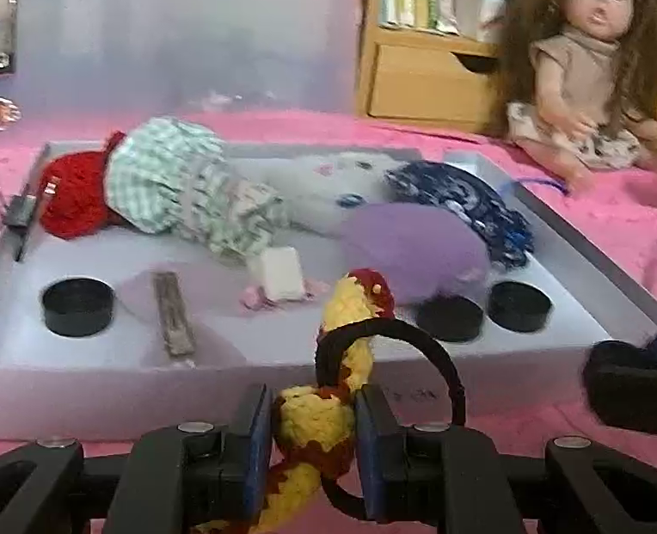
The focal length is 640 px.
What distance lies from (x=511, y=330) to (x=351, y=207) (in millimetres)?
108

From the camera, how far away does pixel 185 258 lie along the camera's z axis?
1.038 ft

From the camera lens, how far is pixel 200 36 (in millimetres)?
492

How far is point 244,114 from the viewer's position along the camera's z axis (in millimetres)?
521

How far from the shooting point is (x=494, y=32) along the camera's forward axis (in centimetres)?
57.6

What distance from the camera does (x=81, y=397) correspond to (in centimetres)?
19.5

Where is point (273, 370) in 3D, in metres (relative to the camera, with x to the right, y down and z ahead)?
(-0.018, 0.034, 0.208)

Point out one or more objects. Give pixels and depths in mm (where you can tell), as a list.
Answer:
- white tray (114,382): 195 mm
- yellow-and-red crocheted hair tie (321,416)

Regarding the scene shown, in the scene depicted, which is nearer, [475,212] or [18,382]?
[18,382]

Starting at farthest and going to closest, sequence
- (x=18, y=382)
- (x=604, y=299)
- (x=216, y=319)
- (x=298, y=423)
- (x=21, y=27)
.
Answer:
(x=21, y=27)
(x=604, y=299)
(x=216, y=319)
(x=18, y=382)
(x=298, y=423)

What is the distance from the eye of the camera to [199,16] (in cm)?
48.5

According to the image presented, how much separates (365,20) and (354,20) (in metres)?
0.025

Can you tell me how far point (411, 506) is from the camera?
9.7 centimetres

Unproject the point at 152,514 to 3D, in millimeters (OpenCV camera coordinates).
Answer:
(-22, 31, 74)

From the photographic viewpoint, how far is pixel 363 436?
11.5 cm

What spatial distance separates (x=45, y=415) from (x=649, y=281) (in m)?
0.345

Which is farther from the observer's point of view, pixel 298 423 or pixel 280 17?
pixel 280 17

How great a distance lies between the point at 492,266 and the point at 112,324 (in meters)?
0.206
